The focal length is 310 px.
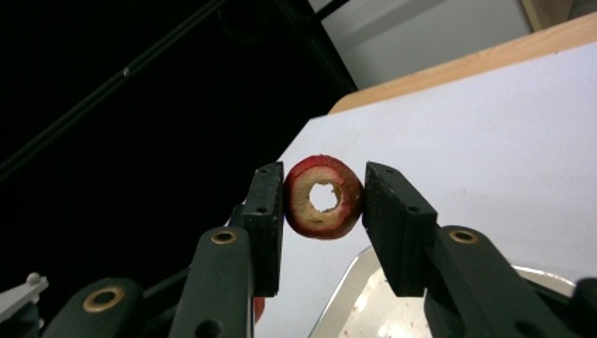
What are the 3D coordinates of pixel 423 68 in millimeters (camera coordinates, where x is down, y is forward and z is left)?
(-535, 1624, -667)

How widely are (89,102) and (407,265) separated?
1.217m

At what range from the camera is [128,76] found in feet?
3.593

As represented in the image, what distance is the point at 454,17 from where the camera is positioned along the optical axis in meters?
1.402

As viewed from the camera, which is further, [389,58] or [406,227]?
[389,58]

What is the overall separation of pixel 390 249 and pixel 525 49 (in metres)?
0.388

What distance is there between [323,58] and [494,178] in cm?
146.2

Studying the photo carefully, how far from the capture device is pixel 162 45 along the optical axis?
3.830 ft

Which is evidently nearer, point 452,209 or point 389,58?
point 452,209

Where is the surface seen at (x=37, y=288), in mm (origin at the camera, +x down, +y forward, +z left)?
(65, 165, 141)

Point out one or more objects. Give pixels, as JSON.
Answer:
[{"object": "cored fruit ring", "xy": [324, 196]}]

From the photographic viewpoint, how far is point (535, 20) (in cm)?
125.2

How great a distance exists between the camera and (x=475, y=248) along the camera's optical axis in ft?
0.210

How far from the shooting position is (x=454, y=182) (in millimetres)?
259

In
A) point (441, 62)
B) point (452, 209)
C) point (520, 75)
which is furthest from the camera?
point (441, 62)

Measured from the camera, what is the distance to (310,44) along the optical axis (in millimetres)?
1524

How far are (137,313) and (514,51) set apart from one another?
0.451 meters

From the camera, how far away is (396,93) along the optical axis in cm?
48.9
